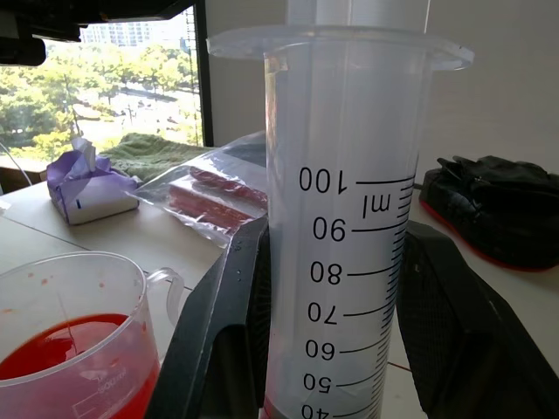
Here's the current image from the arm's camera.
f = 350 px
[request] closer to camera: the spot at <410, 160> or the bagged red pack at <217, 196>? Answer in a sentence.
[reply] Of the bagged red pack at <217, 196> and the spot at <410, 160>, the one nearer the lens is the spot at <410, 160>.
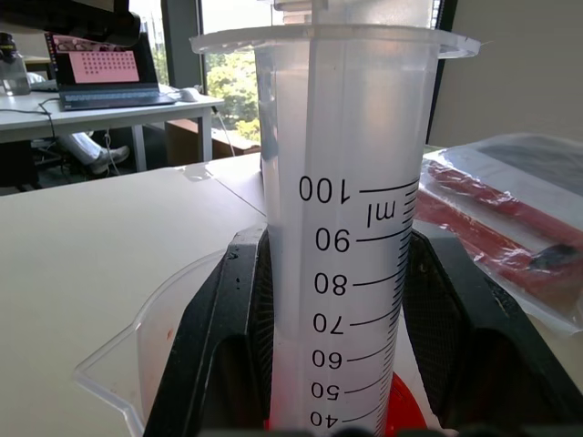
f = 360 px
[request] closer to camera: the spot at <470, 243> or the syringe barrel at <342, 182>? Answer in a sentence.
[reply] Of the syringe barrel at <342, 182> and the spot at <470, 243>, the one nearer the lens is the syringe barrel at <342, 182>.
